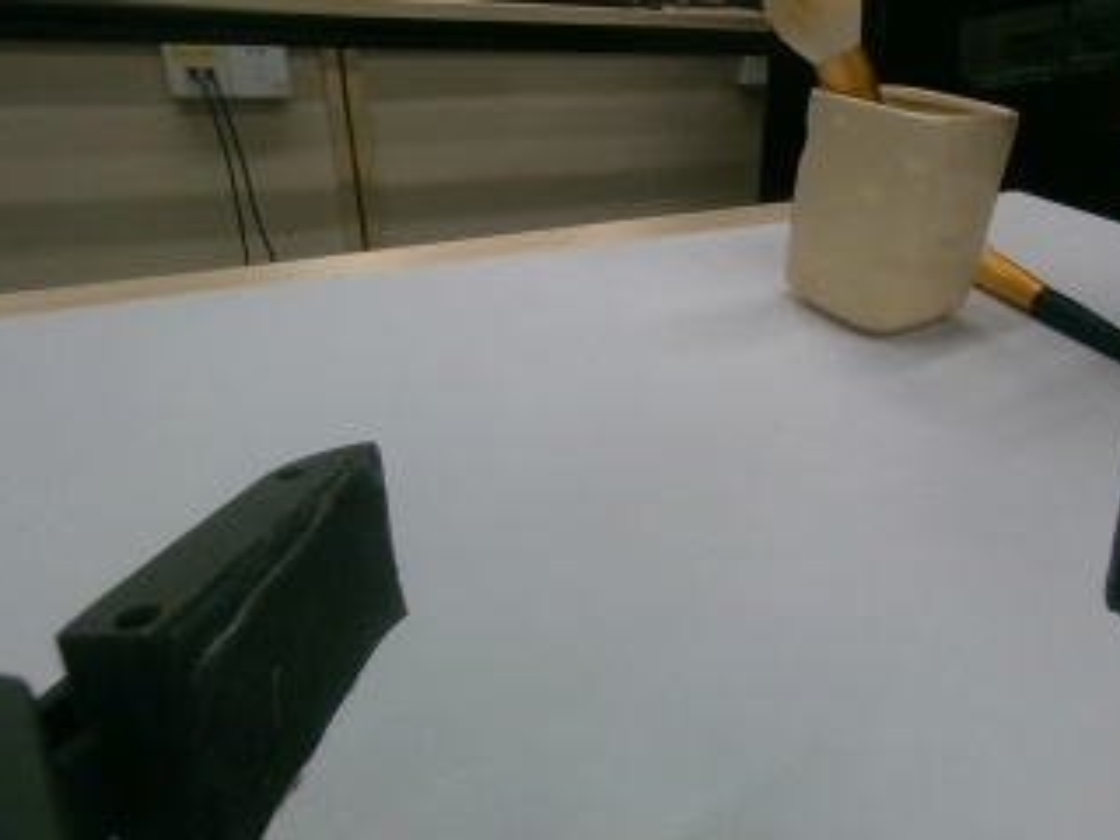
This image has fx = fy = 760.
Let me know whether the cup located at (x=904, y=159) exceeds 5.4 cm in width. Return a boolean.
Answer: true
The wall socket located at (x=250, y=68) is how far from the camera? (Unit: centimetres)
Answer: 122.2 cm
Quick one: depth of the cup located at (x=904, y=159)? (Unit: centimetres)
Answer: 34.1 cm
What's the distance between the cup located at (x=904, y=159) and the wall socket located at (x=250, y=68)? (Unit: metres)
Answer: 1.270 m
